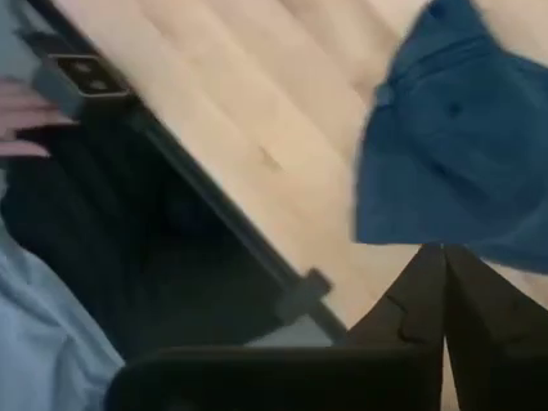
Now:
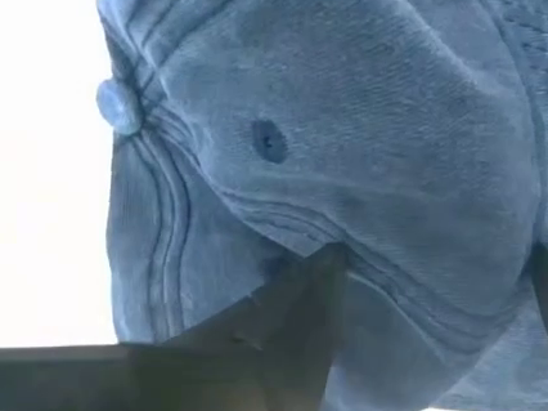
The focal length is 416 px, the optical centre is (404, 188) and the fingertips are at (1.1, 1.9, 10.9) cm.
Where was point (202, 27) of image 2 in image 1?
[445, 69]
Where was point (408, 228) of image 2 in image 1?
[496, 151]
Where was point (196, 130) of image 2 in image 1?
[423, 103]
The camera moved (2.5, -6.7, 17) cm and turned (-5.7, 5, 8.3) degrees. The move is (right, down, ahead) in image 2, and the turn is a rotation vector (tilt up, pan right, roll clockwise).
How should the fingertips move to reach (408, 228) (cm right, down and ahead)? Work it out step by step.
Same point in image 1: (496, 151)
Lens distortion: small
With the camera's turn undone = (496, 151) rotated by (5.7, -5, -8.3) degrees = (450, 99)
Shift in y = 99 − 228 = -129 px
Pixels from centre = 99 − 188 = -89 px
Depth = (focal length × move down − pixels from centre × move ahead) / shift = (416 × (-6.7) − (-89) × 17) / (-129) = (-2787.2 − (-1513)) / (-129) = -1274.2 / (-129) = 9.9 cm
Right of the camera = (x − centre x) × depth / focal length = (408 − 404) × 9.9 / 416 = 0.1 cm
Down from the camera = (y − centre y) × depth / focal length = (228 − 188) × 9.9 / 416 = 1.0 cm
From the fingertips = (right, down, depth) − fingertips = (0.1, 1.0, 9.9) − (1.1, 1.9, 10.9) = (-1.0, -0.9, -1.0) cm
Between the fingers? maybe
